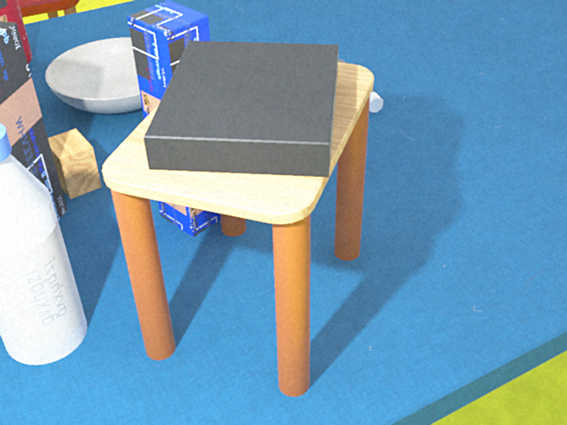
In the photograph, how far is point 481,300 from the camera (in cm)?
52.6

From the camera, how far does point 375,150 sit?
26.93 inches

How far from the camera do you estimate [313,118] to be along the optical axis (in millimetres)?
387

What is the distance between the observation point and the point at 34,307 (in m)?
0.454

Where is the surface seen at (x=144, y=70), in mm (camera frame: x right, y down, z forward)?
(-102, -104, 515)

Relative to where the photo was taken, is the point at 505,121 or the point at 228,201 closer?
the point at 228,201

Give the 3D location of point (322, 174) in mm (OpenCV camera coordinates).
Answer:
(21, -20, 380)

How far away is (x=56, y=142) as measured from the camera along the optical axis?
2.055 ft

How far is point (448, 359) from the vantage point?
48.3 centimetres

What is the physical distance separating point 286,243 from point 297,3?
0.669 meters

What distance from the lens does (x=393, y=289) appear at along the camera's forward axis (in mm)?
537

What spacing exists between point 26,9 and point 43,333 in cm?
121.8

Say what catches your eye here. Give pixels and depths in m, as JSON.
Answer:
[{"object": "box", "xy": [247, 110], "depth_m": 0.395}, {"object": "bowl", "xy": [97, 77], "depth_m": 0.799}]

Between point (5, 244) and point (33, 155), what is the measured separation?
0.155 meters

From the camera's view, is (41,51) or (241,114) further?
(41,51)

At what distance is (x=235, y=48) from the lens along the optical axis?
45.7 cm

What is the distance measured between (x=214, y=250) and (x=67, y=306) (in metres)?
0.139

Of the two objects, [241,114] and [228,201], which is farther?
[241,114]
